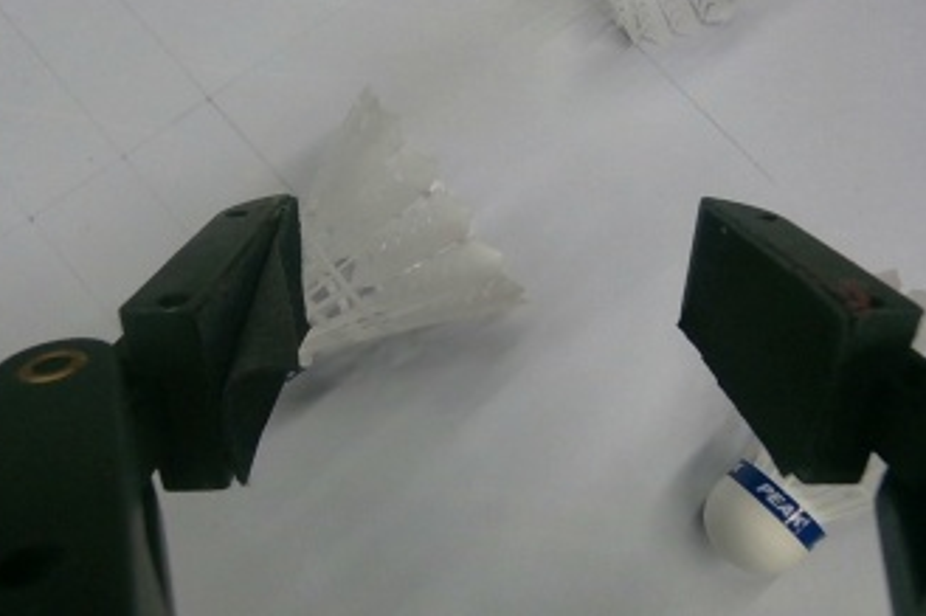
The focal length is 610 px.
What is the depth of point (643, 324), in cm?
18.4
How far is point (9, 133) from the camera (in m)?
0.178
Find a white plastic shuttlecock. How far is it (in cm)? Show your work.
Position in the image: (401, 271)
Opposite edges: (351, 113), (412, 327)
Size in the image = sqrt((412 - 351)**2 + (327 - 113)**2) = 223 px
Real size ~ 5.1 cm
Depth = focal length * real size / size in the image = 610 * 5.1 / 223 = 14.0 cm
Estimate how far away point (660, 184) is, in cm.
19.6
